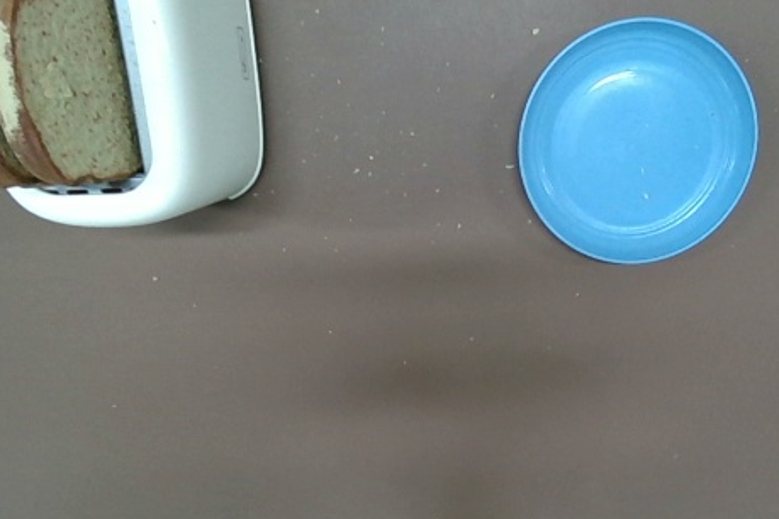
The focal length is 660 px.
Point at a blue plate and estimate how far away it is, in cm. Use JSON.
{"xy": [640, 138], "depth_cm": 55.8}
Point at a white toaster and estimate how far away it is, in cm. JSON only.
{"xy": [185, 38], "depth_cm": 40.8}
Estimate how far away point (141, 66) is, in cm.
39.4
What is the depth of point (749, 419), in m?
0.649
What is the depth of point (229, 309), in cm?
61.0
